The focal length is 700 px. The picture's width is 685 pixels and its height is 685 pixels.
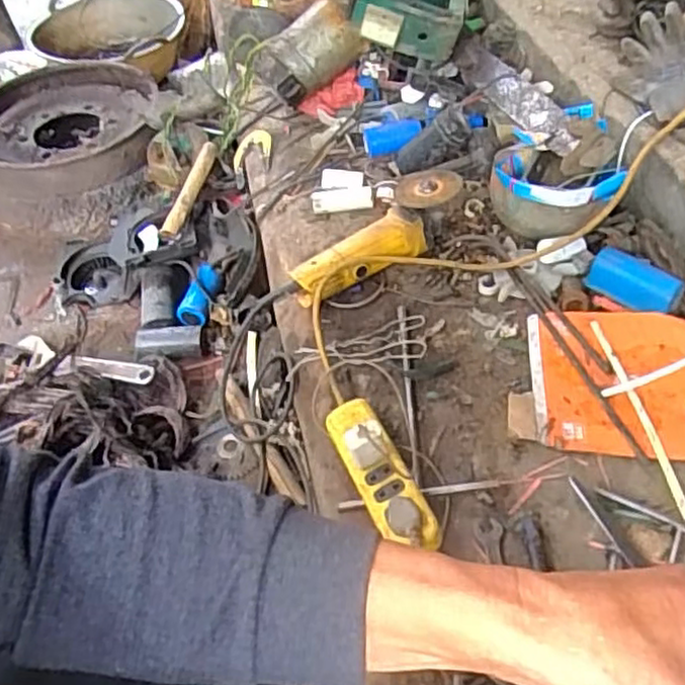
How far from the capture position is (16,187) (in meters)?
1.42

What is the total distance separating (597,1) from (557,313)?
622mm

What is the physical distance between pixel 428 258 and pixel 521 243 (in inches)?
5.78

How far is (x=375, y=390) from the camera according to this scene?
36.01 inches

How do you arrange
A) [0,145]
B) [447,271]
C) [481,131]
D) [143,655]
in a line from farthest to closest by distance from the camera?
[0,145] → [481,131] → [447,271] → [143,655]

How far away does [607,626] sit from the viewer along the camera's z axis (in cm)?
28.3

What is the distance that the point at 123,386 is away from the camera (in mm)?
1123

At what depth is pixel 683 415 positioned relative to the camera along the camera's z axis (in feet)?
2.73

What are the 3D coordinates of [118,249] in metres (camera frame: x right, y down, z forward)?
(-0.422, -0.181, 1.331)

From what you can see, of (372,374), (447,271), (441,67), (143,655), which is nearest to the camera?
(143,655)

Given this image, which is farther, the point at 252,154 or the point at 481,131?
the point at 252,154

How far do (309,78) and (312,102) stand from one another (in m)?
0.07

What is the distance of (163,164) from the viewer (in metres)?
1.40

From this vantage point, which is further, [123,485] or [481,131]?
[481,131]

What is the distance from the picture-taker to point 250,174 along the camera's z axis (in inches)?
52.14

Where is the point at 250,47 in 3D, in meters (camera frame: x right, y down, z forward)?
(-0.193, -0.621, 1.417)

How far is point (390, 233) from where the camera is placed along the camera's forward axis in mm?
1023

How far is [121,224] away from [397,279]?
0.62m

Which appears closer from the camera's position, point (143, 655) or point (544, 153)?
point (143, 655)

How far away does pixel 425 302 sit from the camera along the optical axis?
1.00 m

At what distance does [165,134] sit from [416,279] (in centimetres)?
68.7

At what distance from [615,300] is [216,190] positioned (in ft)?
2.63

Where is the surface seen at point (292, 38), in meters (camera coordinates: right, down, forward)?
(-0.095, -0.585, 1.293)
